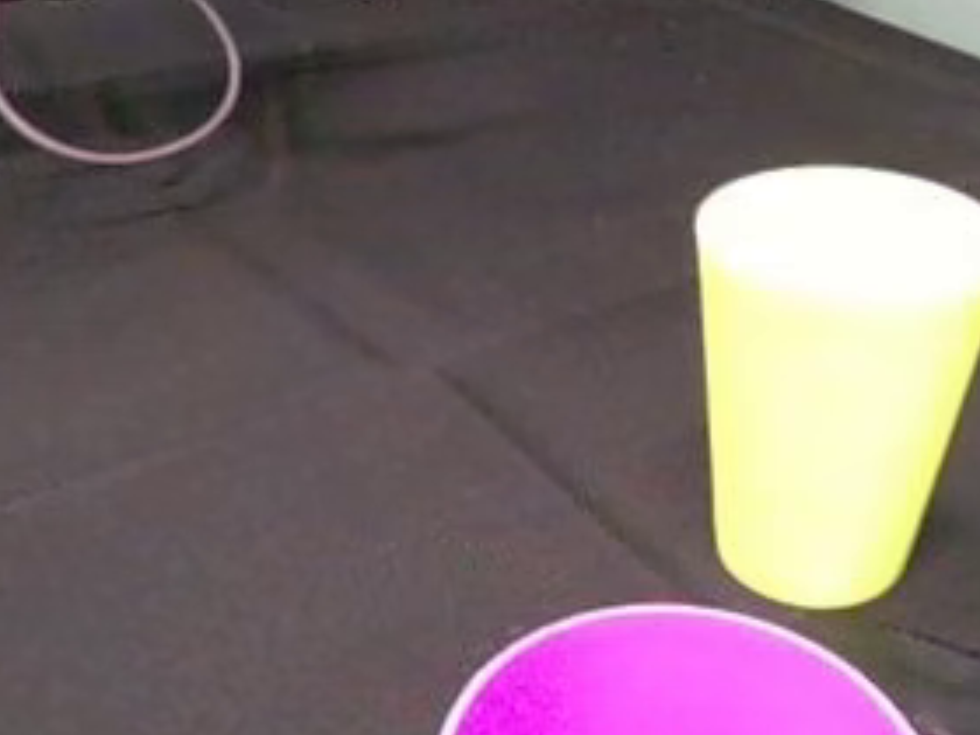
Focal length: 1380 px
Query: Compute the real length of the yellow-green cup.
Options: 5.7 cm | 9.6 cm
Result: 9.6 cm
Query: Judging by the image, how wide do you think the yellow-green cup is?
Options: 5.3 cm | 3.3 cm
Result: 5.3 cm
